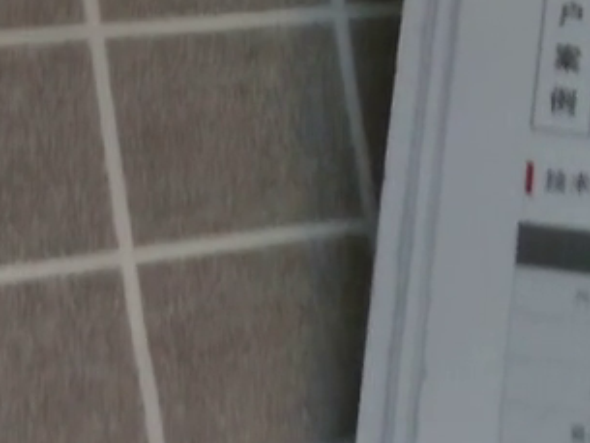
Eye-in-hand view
Prompt: Straight-line distance, the spot at pixel (231, 260) to the spot at pixel (4, 440)?
A) 100 mm B) 60 mm C) 36 mm
Response: B) 60 mm

Prompt: In three-dimensional space, how far apart are the spot at pixel (310, 395) and the spot at pixel (471, 310)?
A) 39 mm B) 69 mm
Response: A) 39 mm

Prompt: What depth would a depth sensor at the camera report for the spot at pixel (4, 440)?
A) 106 mm B) 1000 mm C) 472 mm D) 223 mm
Response: D) 223 mm

Prompt: In this picture, how far from the camera is the spot at pixel (471, 310)?
A) 253 mm B) 461 mm C) 139 mm
Response: A) 253 mm

